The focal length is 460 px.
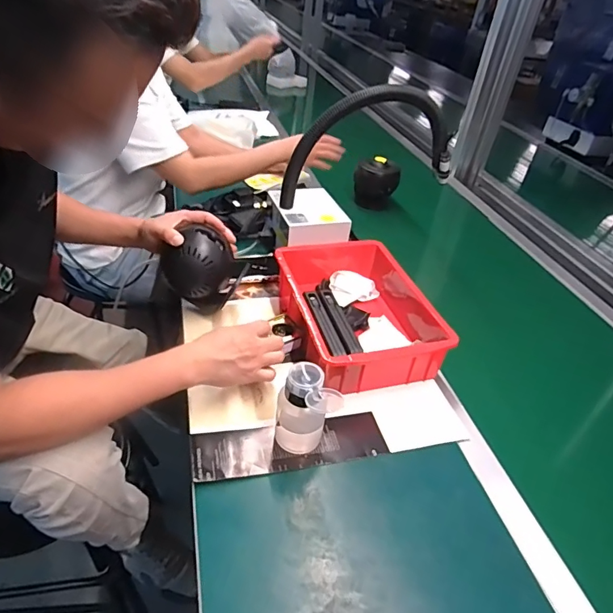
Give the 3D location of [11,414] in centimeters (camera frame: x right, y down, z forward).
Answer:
(-29.1, 10.6, 44.9)

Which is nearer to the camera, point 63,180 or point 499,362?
point 63,180

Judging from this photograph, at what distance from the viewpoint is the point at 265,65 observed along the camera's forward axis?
6.209 feet

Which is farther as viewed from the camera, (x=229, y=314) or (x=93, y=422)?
(x=229, y=314)

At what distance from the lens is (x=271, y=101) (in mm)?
2012

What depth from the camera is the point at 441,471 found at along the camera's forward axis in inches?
22.47

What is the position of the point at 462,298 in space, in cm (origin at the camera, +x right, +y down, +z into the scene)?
(51.2, -2.7, 149.6)

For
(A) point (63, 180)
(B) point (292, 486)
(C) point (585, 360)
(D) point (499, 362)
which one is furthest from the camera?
(D) point (499, 362)

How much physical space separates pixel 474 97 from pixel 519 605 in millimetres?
1148

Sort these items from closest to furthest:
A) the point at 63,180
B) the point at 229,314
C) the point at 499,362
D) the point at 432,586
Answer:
the point at 432,586
the point at 229,314
the point at 63,180
the point at 499,362

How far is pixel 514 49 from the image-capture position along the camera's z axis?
1.112 metres

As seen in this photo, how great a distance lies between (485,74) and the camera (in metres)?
1.157

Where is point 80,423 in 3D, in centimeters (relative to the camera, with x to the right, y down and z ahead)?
(-24.6, 12.8, 49.6)

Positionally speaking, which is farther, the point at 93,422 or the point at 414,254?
the point at 414,254

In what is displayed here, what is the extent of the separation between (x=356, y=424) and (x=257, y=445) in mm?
138

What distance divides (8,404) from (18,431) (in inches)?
1.22

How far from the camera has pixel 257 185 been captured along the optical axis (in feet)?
3.833

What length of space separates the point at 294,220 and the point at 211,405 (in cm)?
38.7

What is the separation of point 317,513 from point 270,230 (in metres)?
0.568

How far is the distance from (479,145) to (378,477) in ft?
3.474

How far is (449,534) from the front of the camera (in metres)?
0.508

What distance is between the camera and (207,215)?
0.712 meters

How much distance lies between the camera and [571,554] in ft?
3.477
